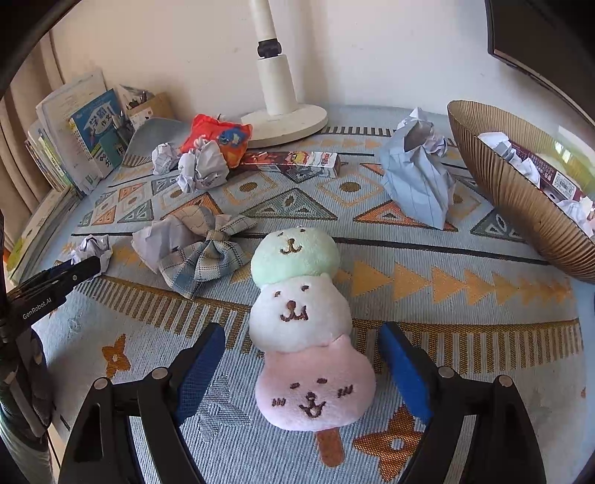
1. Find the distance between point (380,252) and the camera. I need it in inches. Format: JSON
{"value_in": 5.9}
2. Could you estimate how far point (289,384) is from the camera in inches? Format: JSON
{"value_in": 3.2}
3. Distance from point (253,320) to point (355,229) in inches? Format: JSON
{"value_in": 4.0}
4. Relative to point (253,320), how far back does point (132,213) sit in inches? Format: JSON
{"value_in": 5.3}
